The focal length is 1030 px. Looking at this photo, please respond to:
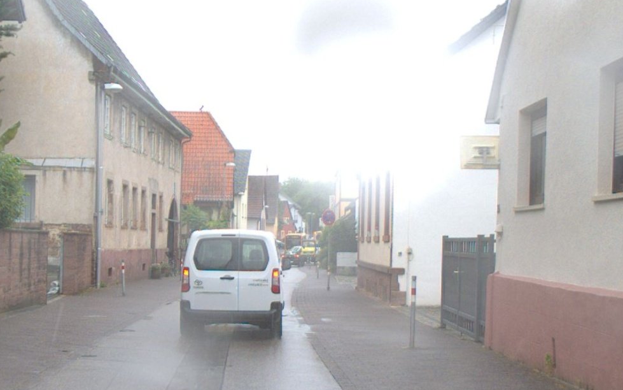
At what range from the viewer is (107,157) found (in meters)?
35.0

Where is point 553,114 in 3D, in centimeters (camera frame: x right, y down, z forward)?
(303, -96, 1326)

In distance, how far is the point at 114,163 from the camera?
36.2 m

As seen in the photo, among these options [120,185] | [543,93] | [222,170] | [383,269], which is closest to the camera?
[543,93]

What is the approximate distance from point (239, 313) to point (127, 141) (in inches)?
917

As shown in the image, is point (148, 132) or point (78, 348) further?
point (148, 132)

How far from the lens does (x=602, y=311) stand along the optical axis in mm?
10688

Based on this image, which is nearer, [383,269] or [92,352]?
[92,352]

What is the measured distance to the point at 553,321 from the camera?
1245 cm

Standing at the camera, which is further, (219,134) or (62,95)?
(219,134)

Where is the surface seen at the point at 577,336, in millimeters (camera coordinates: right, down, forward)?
(2925, 1495, 11519)

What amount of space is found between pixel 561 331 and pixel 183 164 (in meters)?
43.4

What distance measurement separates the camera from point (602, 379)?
35.3 feet

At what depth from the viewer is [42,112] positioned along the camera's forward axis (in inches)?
1314

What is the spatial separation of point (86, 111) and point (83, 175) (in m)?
2.03

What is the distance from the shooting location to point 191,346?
16850mm

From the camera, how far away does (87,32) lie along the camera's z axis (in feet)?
134

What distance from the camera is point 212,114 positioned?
227ft

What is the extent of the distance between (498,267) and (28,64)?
71.7 feet

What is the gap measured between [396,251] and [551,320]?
15072mm

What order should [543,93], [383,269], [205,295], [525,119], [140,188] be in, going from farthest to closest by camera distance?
[140,188], [383,269], [205,295], [525,119], [543,93]

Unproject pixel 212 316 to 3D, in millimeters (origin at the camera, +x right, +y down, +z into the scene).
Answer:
(-1635, 1917, 16876)

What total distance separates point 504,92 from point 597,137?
4.86 metres
